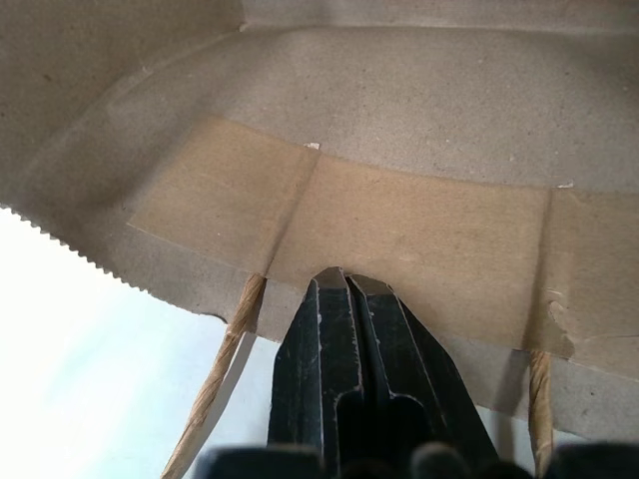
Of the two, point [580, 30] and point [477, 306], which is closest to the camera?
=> Point [477, 306]
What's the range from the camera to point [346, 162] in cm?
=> 12.6cm
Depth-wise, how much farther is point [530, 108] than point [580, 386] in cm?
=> 3.8cm
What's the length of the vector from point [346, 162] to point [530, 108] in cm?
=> 5.9cm
